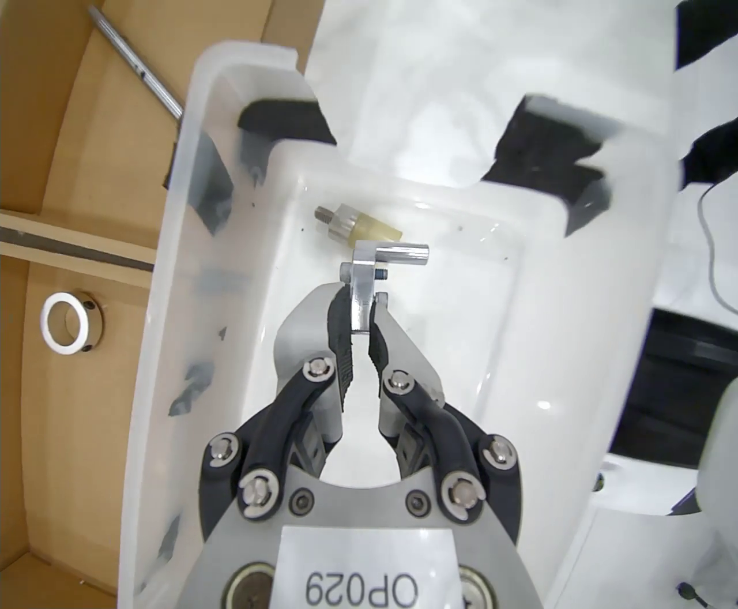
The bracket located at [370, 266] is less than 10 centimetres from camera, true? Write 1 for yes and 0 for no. 0
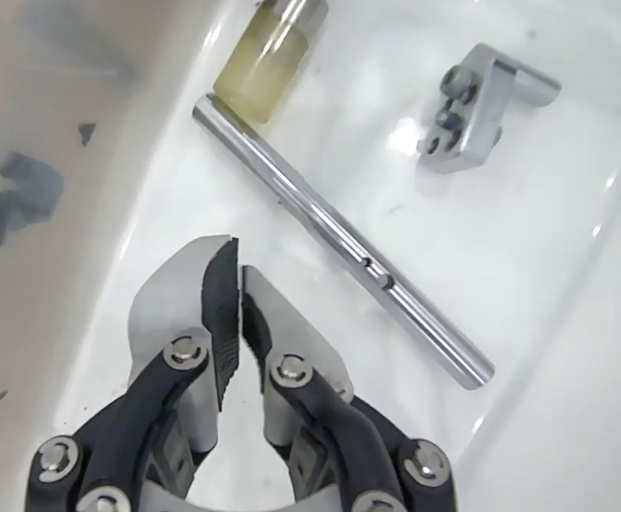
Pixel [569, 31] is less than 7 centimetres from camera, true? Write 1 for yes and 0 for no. 0
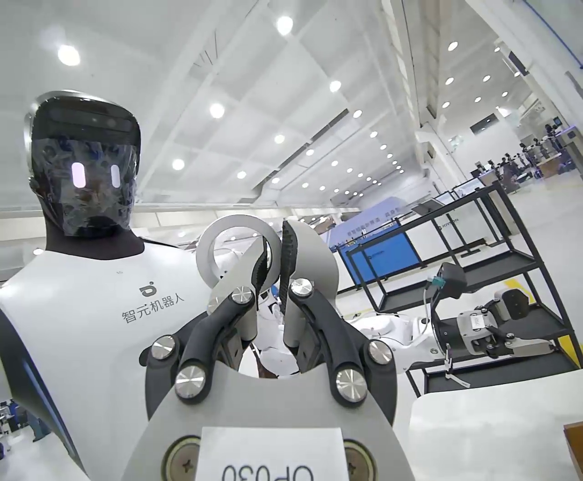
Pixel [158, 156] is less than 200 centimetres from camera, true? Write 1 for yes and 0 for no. 0
